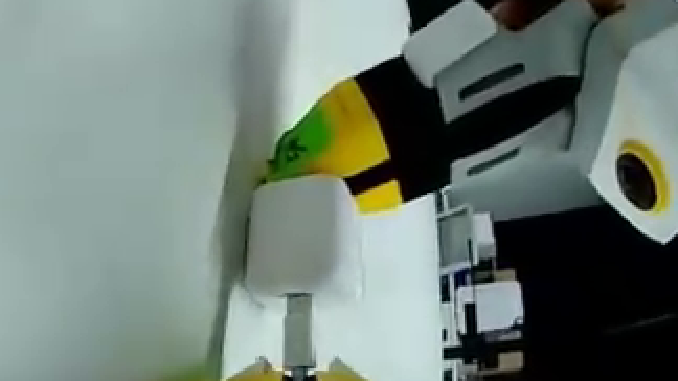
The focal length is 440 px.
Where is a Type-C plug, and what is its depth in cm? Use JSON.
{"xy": [298, 333], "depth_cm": 11.7}
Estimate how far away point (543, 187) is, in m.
2.871
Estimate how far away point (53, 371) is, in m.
0.071
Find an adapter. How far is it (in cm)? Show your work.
Pixel: (304, 241)
Edge pixels: (245, 277), (360, 277)
Apparent size = 360 − 245 = 115 px
True size ≈ 3.5 cm
Distance from the camera = focal length × true size ÷ apparent size = 440 × 3.5 ÷ 115 = 13.4 cm
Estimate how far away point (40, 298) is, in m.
0.073
